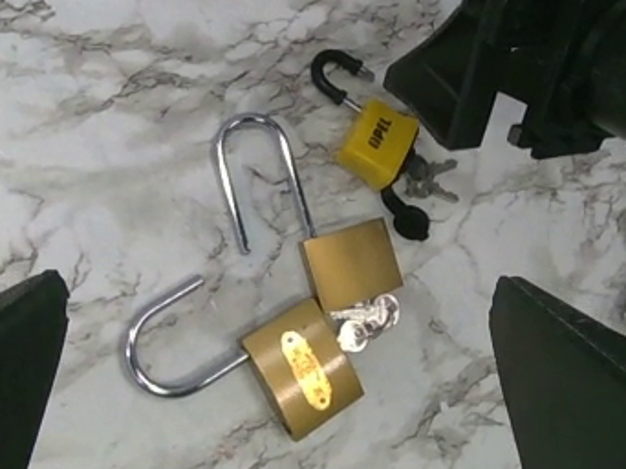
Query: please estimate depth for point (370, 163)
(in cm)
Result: 42.7 centimeters
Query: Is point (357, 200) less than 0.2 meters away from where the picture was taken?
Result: no
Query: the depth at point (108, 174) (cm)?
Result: 39.1 centimeters
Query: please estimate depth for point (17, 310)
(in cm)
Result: 12.8 centimeters
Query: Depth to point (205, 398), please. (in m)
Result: 0.402 meters
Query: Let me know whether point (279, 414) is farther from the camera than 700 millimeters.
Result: no
